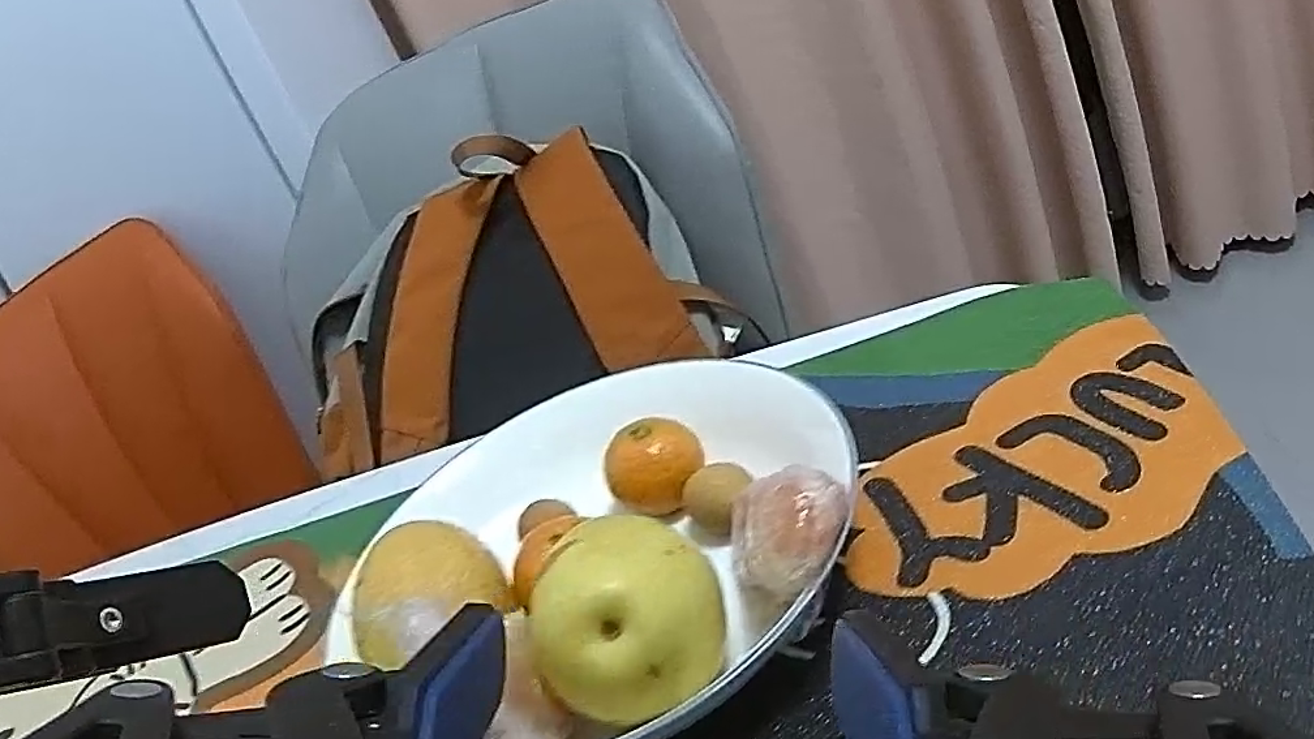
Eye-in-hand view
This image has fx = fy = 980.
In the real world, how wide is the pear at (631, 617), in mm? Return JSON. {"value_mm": 56}
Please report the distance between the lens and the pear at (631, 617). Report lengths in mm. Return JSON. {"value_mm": 256}
